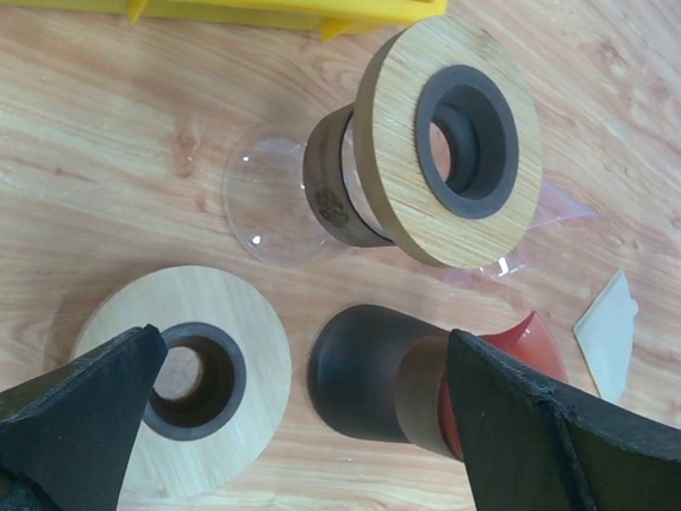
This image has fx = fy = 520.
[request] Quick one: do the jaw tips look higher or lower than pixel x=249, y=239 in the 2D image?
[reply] Lower.
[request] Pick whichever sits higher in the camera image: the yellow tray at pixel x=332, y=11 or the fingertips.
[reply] The yellow tray at pixel x=332, y=11.
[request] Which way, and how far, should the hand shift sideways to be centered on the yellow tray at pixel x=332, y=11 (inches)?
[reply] Right by 0.7 inches.
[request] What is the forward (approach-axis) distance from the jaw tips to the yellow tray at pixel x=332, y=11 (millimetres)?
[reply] 202 millimetres.
